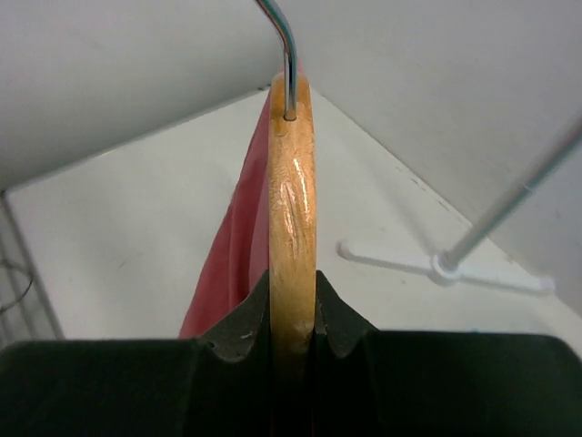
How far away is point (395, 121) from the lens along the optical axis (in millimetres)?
740

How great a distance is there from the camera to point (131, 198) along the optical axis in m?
0.676

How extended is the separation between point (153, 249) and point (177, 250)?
42mm

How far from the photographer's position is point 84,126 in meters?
0.778

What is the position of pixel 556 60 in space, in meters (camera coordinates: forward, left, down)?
(0.464, -0.342, -0.210)

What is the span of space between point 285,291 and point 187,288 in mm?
524

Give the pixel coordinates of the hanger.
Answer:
[293, 228]

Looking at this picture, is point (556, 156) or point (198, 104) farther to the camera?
point (198, 104)

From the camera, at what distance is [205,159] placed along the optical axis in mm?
745

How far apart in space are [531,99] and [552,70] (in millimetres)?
46

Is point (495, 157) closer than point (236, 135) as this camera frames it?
Yes

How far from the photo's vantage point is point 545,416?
30 millimetres

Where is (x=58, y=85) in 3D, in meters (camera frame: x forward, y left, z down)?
(0.695, 0.466, -0.267)

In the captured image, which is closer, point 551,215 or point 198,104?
point 551,215

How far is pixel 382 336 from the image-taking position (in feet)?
0.115

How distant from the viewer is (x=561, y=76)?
1.534ft

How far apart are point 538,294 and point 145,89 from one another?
89.9cm

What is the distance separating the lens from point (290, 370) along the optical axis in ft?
0.312
